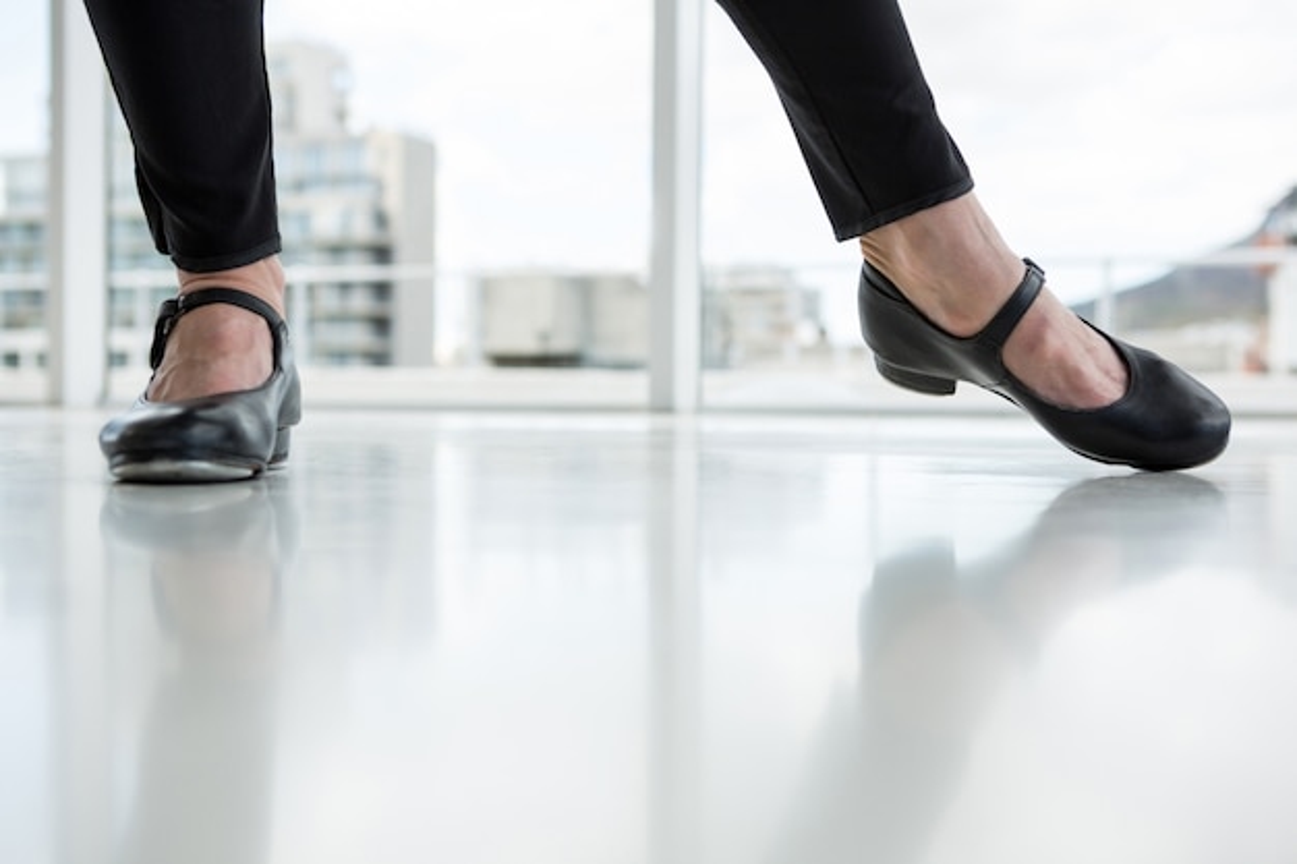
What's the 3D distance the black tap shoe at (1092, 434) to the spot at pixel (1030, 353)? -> Roughly 6.2 centimeters
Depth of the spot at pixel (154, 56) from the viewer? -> Roughly 112.7 centimeters
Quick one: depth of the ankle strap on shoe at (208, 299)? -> Roughly 117.1 centimeters
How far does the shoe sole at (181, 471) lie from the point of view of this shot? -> Roughly 110.4 centimeters
